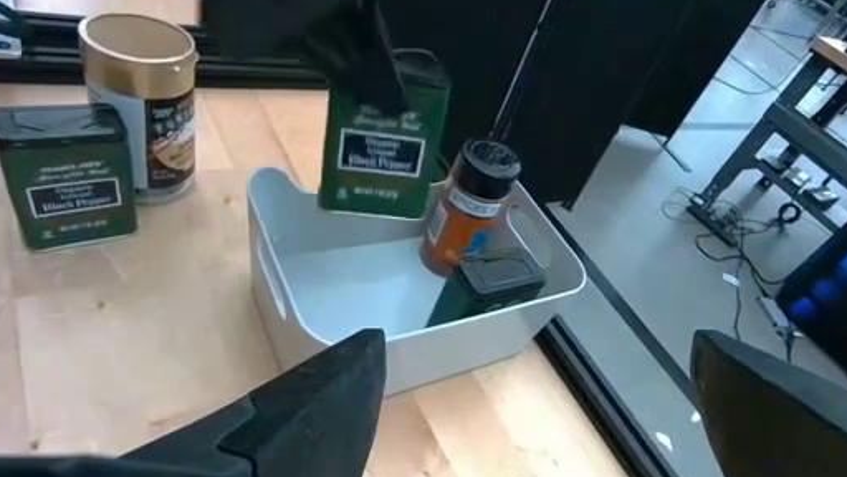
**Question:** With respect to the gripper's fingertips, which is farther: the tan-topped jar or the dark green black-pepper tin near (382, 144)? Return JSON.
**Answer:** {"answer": "tan-topped jar"}

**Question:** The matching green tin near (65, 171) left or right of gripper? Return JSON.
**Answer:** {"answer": "left"}

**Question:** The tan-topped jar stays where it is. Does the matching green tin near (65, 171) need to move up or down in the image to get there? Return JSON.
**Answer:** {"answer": "up"}

